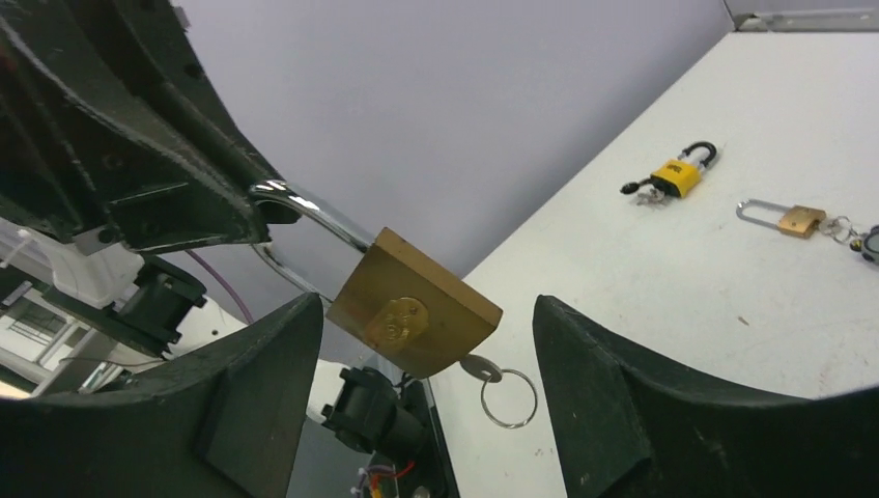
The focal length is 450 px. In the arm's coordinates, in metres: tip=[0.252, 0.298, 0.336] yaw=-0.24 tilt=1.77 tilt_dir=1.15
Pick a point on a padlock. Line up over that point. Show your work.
Padlock: at (800, 220)
Where the gripper would land: (467, 336)
Offset right in the picture ≈ 0.181 m
Offset up in the picture ≈ 0.249 m
Picture right, in the arm's axes = (cos(yaw), sin(yaw)) = (cos(-0.24), sin(-0.24)) = (0.971, -0.238)
Picture up, in the arm's axes = (-sin(yaw), cos(yaw)) = (0.238, 0.971)
Move = offset right × picture right + offset up × picture up = 0.181 × (0.971, -0.238) + 0.249 × (0.238, 0.971) = (0.235, 0.199) m
Target = tip + move = (0.252, 0.298) + (0.235, 0.199) = (0.487, 0.497) m
Distance to move = √(0.235² + 0.199²) = 0.308 m
Lined up before the move (within 0.02 m)? 0.308 ≥ 0.02, so no
